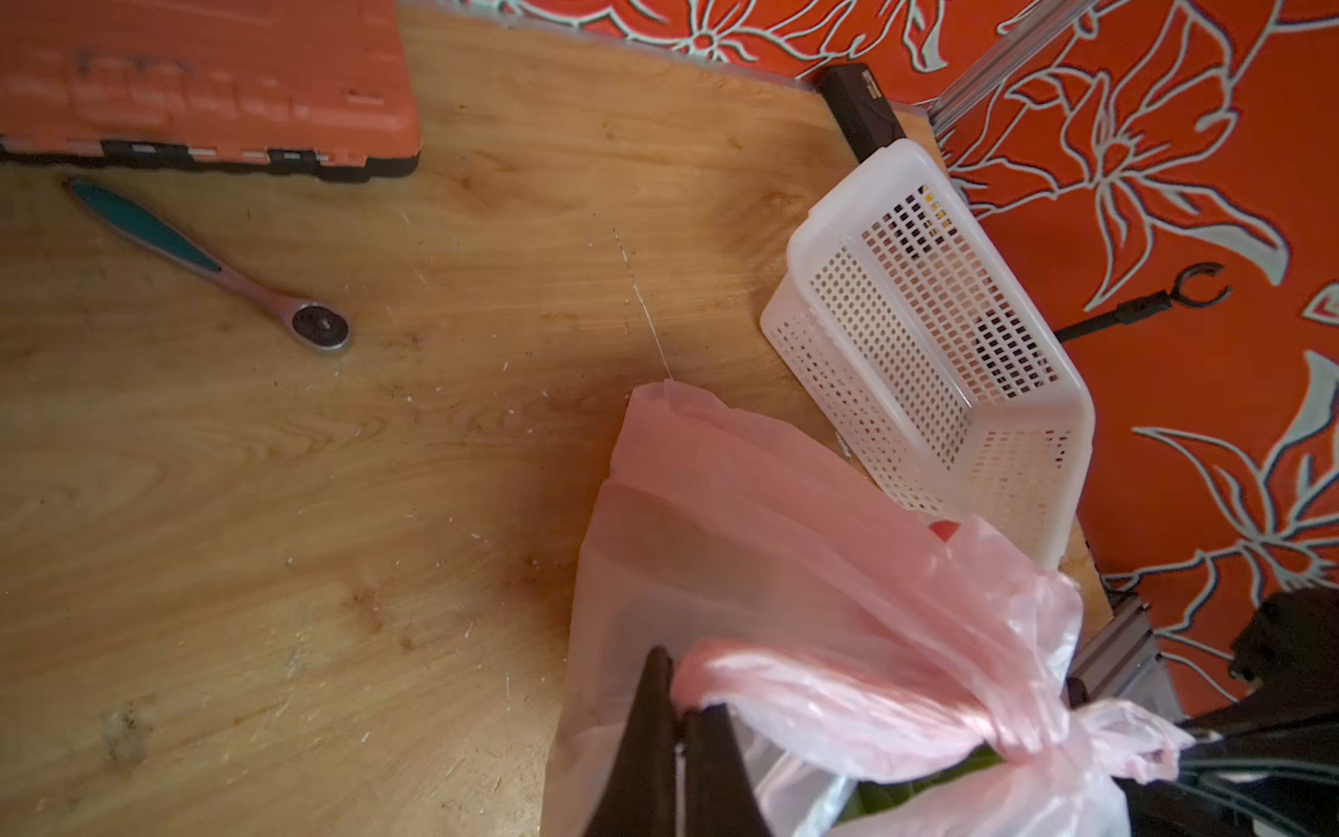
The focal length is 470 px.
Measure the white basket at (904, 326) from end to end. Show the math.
Real size ≈ 35.7 cm
Endpoints: (816, 204), (1066, 538)
Apparent size = √((1066 - 816)² + (538 - 204)²) = 417 px
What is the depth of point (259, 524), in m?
0.259
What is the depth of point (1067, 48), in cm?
63.4
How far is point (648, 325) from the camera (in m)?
0.404
